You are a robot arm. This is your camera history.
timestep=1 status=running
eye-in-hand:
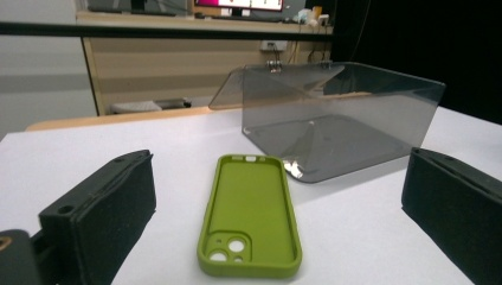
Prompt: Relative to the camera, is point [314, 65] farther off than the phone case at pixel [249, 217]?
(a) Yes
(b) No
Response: (a) Yes

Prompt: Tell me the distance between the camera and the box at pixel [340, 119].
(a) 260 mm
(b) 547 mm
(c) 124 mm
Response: (a) 260 mm

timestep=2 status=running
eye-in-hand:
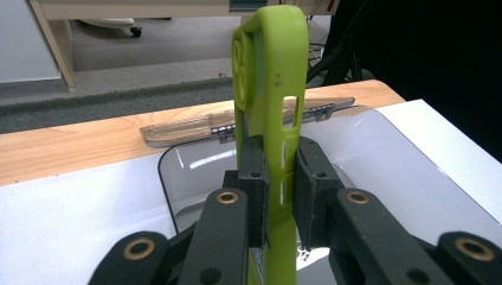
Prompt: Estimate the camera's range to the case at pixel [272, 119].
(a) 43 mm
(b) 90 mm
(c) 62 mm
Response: (b) 90 mm

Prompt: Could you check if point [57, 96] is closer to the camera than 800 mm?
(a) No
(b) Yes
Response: (a) No

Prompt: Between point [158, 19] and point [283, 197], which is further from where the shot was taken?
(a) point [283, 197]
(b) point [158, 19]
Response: (b) point [158, 19]

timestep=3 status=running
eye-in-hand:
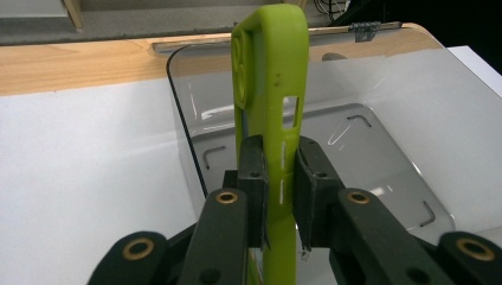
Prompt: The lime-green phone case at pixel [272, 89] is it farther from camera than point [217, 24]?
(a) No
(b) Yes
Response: (a) No

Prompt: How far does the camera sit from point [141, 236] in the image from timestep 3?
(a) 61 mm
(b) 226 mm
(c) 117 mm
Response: (a) 61 mm

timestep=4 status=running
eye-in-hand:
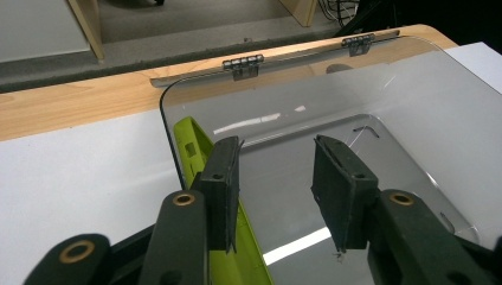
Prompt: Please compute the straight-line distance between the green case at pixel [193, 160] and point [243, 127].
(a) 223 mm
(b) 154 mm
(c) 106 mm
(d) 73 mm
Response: (c) 106 mm

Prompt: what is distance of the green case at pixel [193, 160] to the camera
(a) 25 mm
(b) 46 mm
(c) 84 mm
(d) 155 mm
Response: (d) 155 mm

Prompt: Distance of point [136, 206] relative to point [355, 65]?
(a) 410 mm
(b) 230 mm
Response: (b) 230 mm

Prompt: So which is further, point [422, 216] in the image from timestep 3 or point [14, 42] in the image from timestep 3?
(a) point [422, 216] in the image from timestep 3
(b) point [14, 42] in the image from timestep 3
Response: (b) point [14, 42] in the image from timestep 3

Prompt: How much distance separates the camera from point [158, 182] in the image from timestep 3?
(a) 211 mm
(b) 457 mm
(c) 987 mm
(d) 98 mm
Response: (a) 211 mm

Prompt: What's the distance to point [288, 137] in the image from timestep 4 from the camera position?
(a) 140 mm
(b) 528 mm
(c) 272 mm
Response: (c) 272 mm

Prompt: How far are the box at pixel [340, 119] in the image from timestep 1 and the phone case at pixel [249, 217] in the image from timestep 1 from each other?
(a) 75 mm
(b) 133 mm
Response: (b) 133 mm

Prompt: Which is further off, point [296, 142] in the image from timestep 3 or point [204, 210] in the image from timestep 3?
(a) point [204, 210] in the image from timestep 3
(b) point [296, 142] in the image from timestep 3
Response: (b) point [296, 142] in the image from timestep 3

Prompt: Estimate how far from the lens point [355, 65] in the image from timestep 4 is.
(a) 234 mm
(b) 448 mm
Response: (a) 234 mm

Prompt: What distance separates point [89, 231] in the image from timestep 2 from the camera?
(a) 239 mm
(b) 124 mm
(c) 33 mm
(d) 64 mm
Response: (a) 239 mm

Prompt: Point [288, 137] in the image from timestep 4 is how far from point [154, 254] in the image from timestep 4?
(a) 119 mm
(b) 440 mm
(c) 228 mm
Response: (c) 228 mm

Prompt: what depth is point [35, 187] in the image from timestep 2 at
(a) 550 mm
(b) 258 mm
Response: (b) 258 mm

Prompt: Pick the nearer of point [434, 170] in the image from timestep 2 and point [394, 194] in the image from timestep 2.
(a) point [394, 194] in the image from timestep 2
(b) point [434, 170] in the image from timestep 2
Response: (b) point [434, 170] in the image from timestep 2

